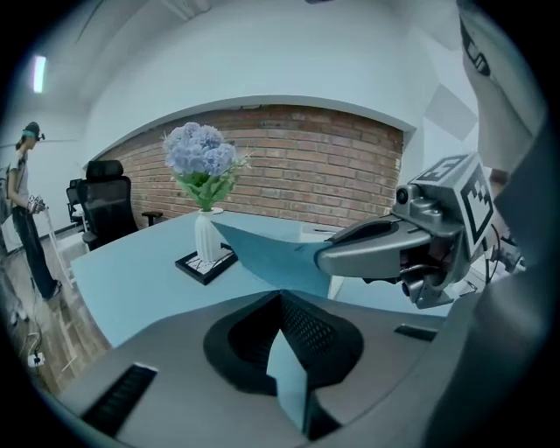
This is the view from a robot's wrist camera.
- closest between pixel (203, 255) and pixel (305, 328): pixel (305, 328)
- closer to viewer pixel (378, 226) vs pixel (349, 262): pixel (349, 262)
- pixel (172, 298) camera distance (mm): 185
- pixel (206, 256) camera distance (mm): 292
